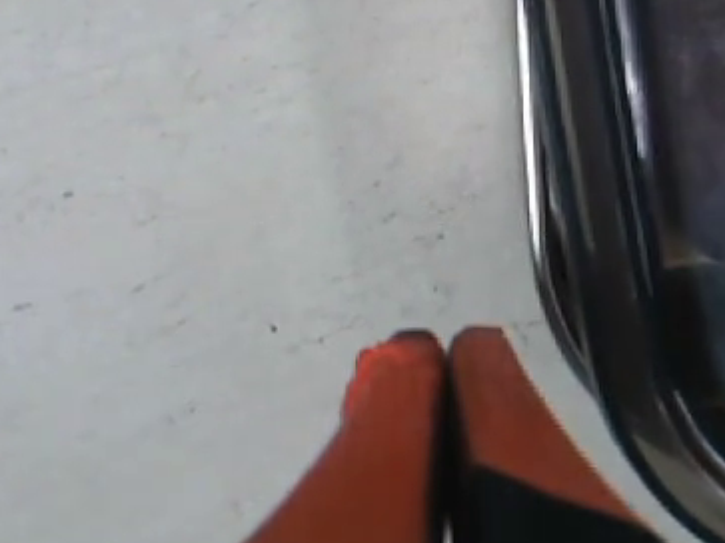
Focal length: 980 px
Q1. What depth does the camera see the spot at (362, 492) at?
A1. Roughly 8.4 cm from the viewpoint.

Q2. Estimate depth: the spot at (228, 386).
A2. It's about 20.8 cm away.

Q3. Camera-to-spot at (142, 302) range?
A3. Maybe 20.2 cm.

